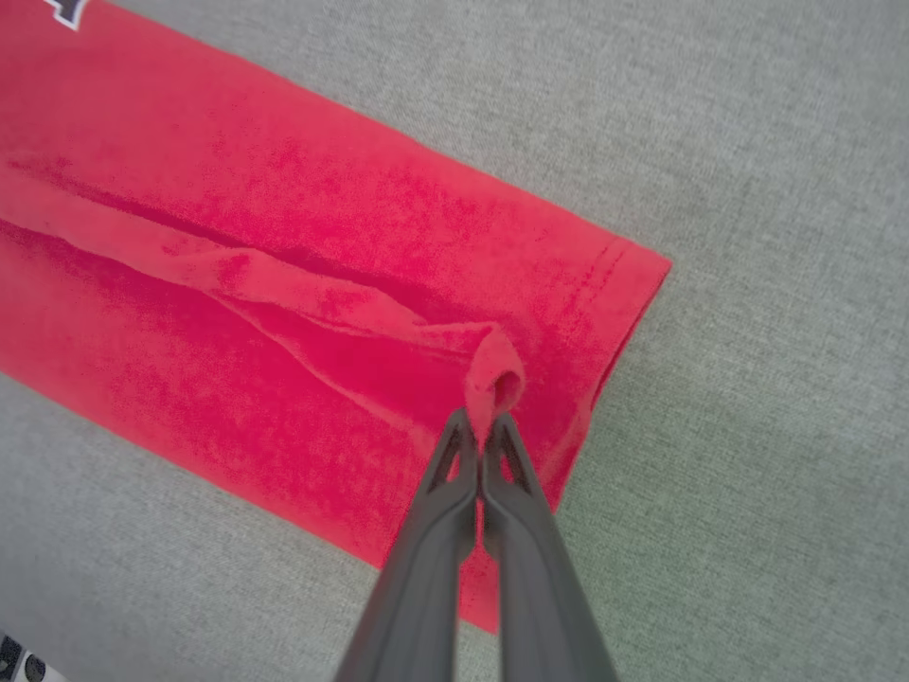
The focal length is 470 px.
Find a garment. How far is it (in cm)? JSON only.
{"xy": [266, 285], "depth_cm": 14.0}
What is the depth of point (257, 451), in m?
0.15
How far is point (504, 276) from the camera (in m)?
0.14
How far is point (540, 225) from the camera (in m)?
0.14
